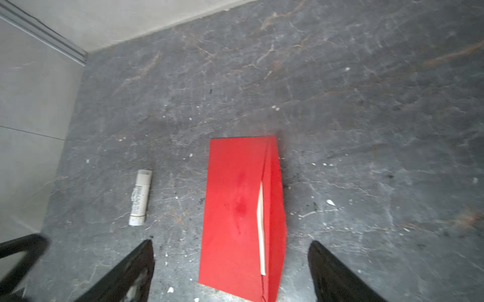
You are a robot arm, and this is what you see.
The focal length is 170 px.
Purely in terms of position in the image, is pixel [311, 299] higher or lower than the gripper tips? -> Lower
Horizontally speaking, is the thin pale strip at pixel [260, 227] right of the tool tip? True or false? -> True
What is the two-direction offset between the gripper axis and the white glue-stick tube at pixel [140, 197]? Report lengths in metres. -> Left by 0.170 m, then down by 0.132 m
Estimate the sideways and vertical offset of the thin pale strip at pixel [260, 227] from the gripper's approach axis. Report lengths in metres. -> Right by 0.045 m, then down by 0.116 m
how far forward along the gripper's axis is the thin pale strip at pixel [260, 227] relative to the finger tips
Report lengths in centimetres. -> 11.1 cm
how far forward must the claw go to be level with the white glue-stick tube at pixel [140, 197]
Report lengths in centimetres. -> 19.3 cm
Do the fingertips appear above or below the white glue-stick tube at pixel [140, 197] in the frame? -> Below
